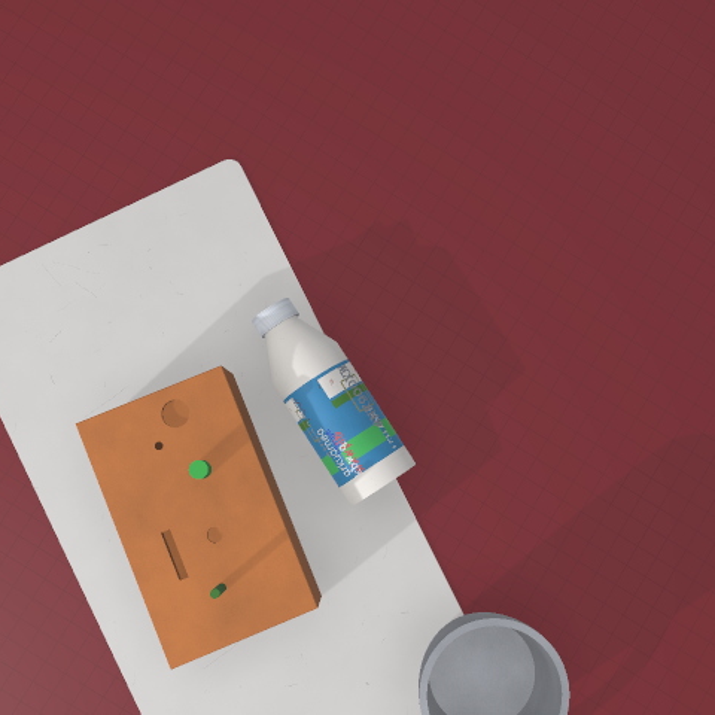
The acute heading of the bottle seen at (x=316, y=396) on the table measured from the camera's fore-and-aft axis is 30 deg.
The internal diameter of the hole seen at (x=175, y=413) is 0.7 inches.
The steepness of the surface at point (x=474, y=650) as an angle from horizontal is 0 deg.
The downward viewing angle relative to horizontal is 85 deg.
